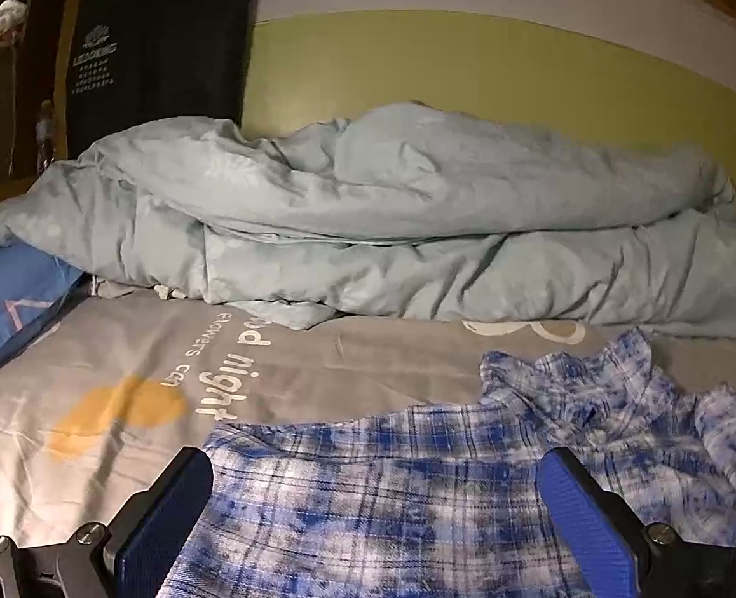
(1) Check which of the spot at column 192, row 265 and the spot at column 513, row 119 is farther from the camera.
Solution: spot at column 513, row 119
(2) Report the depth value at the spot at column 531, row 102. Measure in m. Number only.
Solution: 0.729
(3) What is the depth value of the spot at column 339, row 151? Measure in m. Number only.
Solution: 0.516
